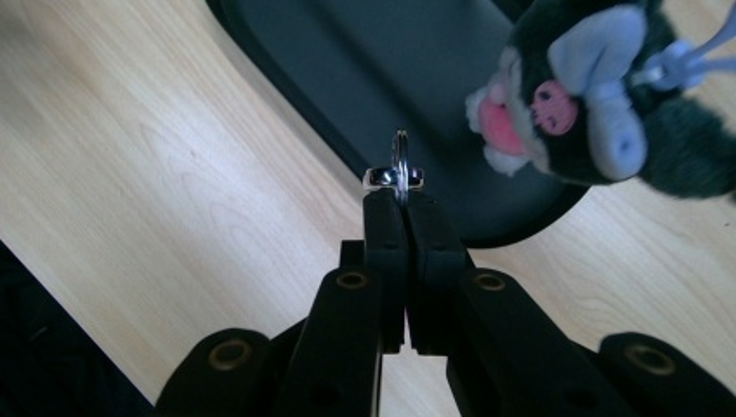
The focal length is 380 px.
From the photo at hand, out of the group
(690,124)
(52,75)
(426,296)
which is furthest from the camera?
(52,75)

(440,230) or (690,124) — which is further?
(690,124)

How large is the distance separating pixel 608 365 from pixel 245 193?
0.24m

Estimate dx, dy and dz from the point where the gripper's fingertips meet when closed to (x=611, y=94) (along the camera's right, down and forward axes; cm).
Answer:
(7.5, -4.5, 1.5)

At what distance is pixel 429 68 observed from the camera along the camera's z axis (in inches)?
9.84

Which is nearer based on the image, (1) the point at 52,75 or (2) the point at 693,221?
(2) the point at 693,221

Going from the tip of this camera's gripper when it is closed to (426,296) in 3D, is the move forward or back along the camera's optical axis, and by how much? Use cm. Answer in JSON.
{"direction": "back", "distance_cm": 3.5}

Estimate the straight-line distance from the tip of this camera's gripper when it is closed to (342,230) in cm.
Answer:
15.2

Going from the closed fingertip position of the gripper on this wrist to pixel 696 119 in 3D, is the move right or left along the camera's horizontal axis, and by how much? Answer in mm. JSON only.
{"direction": "right", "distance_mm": 99}

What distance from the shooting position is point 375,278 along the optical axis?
72 millimetres

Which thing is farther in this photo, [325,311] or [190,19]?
[190,19]

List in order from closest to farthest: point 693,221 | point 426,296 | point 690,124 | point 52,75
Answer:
point 426,296 → point 690,124 → point 693,221 → point 52,75

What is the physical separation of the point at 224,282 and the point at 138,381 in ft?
0.34

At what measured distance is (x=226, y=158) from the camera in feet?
0.87

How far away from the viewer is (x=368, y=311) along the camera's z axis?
6.4 centimetres

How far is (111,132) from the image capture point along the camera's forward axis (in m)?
0.27

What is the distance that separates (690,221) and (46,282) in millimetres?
455

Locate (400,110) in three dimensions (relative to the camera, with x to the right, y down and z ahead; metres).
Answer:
(0.022, -0.066, 0.253)

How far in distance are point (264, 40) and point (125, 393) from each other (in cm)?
29.5

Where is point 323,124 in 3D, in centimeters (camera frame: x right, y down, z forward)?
(-3.0, -5.7, 25.7)

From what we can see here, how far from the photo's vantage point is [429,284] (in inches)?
3.02

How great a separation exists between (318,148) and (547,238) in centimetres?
16.7

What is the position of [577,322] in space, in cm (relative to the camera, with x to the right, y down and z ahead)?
(14.3, 7.8, 25.6)

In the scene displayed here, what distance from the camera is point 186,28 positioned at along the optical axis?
10.24 inches

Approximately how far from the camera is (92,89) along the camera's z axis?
267 mm

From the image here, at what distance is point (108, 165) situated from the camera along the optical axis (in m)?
0.27

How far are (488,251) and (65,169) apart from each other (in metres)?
0.31
